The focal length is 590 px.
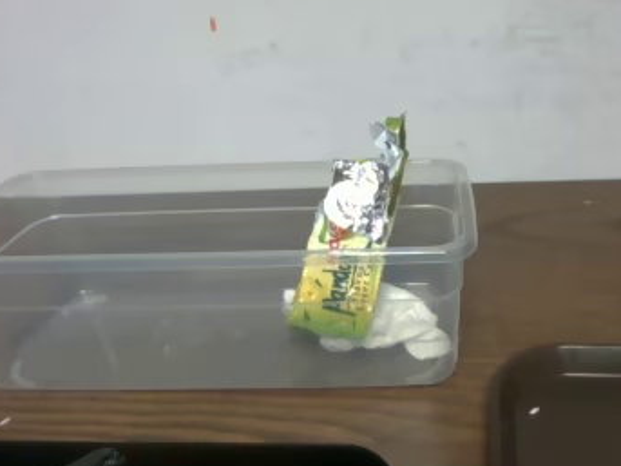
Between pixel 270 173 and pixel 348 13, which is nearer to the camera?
pixel 270 173

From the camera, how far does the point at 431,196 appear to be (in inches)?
15.55

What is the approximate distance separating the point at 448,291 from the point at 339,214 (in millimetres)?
102

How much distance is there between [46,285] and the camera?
341mm

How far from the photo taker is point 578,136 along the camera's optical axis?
56.3 centimetres

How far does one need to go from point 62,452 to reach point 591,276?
36.2cm

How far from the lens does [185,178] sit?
451 mm

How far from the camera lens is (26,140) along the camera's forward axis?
67.7cm

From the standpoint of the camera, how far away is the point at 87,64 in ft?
2.05

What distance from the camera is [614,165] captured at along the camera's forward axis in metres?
0.57

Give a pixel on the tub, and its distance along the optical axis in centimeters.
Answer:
[174, 287], 32.5 centimeters

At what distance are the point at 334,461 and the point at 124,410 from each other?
15.8cm

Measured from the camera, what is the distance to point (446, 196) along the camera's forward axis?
1.281 ft

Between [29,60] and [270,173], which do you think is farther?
[29,60]

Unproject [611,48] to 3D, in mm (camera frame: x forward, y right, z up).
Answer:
(520, 280, 174)

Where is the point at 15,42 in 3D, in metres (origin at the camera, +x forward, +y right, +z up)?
(0.629, -0.276, 0.180)

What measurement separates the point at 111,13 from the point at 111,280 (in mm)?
360

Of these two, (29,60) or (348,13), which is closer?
(348,13)
